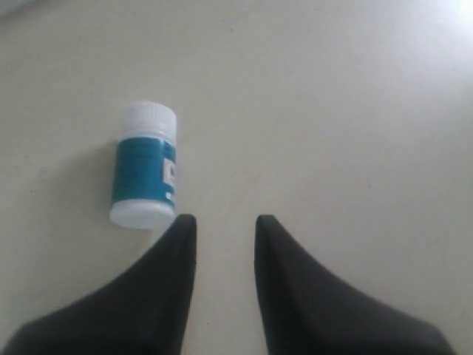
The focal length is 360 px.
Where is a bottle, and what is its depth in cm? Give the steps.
Pixel: (143, 181)
Edges: (142, 228), (144, 101)
Apparent size = √((144 − 142)² + (228 − 101)²) = 127 px
Actual size ≈ 7.8 cm
Depth = focal length × actual size / apparent size = 360 × 7.8 / 127 = 22.1 cm
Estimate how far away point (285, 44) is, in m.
0.32
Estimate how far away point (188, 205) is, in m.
0.24
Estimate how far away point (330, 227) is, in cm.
25.2
